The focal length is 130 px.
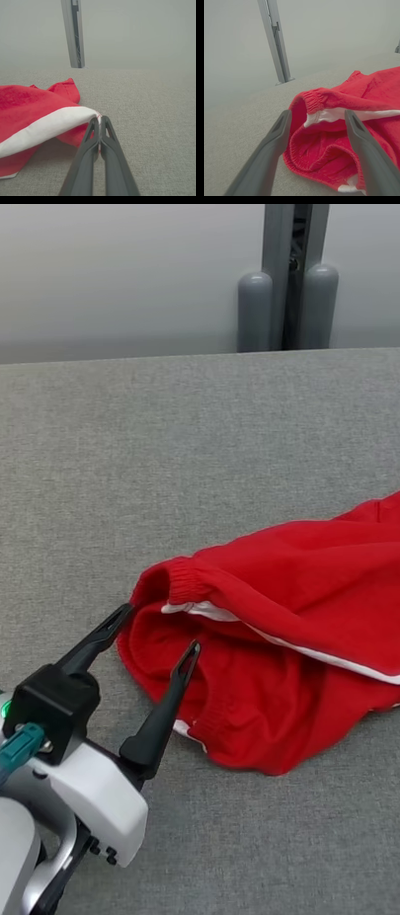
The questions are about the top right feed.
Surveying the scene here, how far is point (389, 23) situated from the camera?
2.838ft

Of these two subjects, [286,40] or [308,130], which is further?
[286,40]

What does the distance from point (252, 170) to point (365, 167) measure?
5.5 cm

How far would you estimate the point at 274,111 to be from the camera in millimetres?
280

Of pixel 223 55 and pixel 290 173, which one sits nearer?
pixel 290 173

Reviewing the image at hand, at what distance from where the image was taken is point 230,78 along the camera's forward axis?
23.35 inches

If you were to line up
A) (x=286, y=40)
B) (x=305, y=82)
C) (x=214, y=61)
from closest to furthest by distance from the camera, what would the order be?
(x=305, y=82) → (x=214, y=61) → (x=286, y=40)

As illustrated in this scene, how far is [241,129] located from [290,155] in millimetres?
130

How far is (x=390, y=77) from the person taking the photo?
218mm

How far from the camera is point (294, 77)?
0.735 meters

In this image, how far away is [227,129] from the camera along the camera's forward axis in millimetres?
259

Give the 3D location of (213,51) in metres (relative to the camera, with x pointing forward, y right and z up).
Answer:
(0.529, -0.321, 0.169)

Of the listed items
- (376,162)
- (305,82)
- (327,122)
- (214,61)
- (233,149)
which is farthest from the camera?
(214,61)

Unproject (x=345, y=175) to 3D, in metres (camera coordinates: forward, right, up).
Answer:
(0.138, 0.048, -0.086)

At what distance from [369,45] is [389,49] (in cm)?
25.7

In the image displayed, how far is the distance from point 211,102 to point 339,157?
61.6 cm

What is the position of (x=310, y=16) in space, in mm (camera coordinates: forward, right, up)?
(628, 39, 377)

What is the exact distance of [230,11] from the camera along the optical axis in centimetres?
50.1

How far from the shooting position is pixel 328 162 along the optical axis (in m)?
0.151

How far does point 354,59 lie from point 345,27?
21.9cm

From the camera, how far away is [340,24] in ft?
2.339

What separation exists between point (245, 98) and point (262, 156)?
1.054 ft

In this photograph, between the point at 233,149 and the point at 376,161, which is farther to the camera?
the point at 233,149
